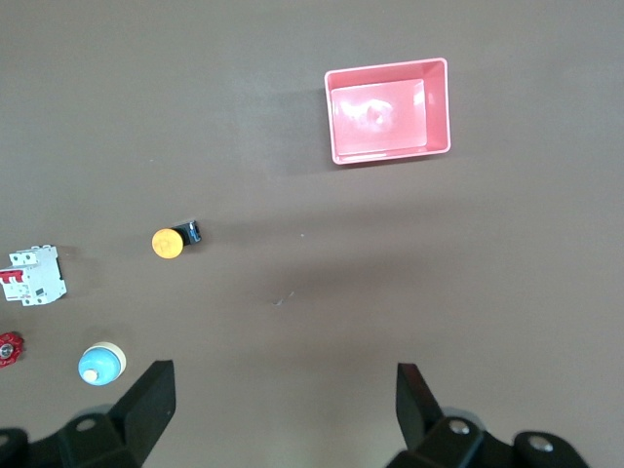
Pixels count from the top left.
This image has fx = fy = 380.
[request] What depth would a depth sensor at the camera report for the spot at pixel (499, 348)? In cm, please. Just the number.
[reply] 59.1
[request] Tell me how far into the scene the spot at pixel (19, 39) sits, measured from the camera. In cm, please. Just the number.
[reply] 49.9
[request] Report the depth value at the spot at pixel (234, 254). In cm, please. Just the number.
[reply] 56.0
[request] How far off is the spot at pixel (539, 302) from whoever took this picture? In cm, please. Just the number.
[reply] 57.4
[request] What's the depth of the spot at pixel (460, 226) in this frame? In cm, please. Just the number.
[reply] 55.0
[request] Measure the straight-line distance from the spot at pixel (539, 302) to the spot at pixel (499, 348). In cm, please. Just the number.
[reply] 9.4
[request] Are the camera and the spot at pixel (377, 339) separated by more than 30 cm?
[reply] yes
[request] What's the distance from my viewpoint to the spot at pixel (285, 296)? In cm, please. Just the number.
[reply] 57.4
